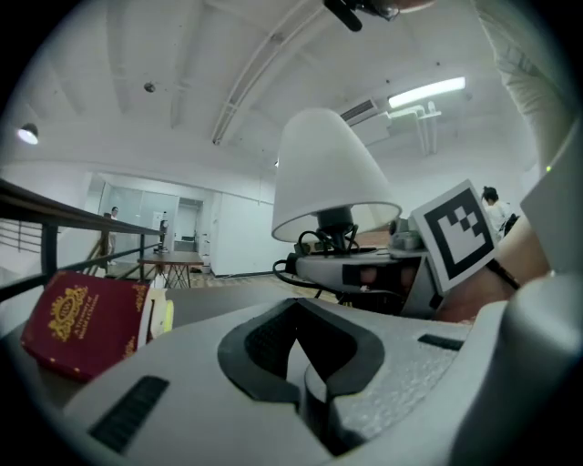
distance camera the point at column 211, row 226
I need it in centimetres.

381.5cm

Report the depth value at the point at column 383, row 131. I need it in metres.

1.809m

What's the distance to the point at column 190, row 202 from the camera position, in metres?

4.441m

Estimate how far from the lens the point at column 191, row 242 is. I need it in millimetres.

4524mm

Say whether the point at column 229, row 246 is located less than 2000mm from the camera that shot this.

no

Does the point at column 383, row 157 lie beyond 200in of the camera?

no

